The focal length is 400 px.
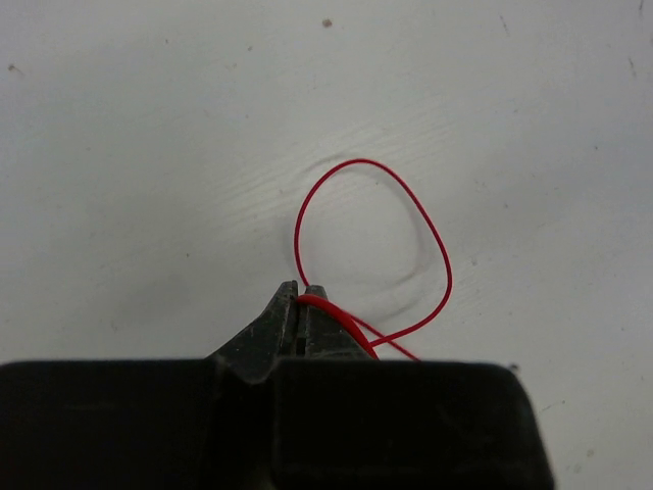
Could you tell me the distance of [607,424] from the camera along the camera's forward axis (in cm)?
31.1

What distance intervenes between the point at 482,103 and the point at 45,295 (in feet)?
1.091

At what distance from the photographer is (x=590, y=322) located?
30.5 centimetres

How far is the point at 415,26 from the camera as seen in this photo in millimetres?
280

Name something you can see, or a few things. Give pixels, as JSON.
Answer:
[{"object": "thin red cable", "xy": [337, 311]}]

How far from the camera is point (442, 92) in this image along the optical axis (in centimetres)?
28.4

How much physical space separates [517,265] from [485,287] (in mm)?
30

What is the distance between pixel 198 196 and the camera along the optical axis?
27.3cm

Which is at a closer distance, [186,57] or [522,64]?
[186,57]

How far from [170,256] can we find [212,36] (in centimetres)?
15.2

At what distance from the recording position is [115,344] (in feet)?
0.899

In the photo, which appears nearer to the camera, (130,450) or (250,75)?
(130,450)

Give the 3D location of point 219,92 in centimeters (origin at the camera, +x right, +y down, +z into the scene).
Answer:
(-6.7, -10.6, 27.0)

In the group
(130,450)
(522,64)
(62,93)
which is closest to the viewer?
(130,450)

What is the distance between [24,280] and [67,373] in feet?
0.955

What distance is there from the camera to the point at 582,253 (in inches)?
11.85

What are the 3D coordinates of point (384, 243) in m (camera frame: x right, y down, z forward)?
(0.047, -0.004, 0.287)

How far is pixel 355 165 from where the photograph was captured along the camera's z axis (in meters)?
0.282
